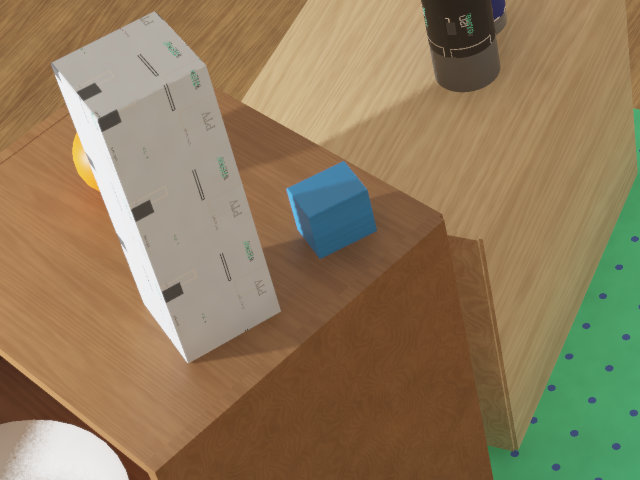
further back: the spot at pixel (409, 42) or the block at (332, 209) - The spot at pixel (409, 42).
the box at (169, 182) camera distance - 0.99 m.
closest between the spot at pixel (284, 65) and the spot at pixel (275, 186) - The spot at pixel (275, 186).
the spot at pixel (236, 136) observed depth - 1.23 m.
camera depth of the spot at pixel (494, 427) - 1.55 m.
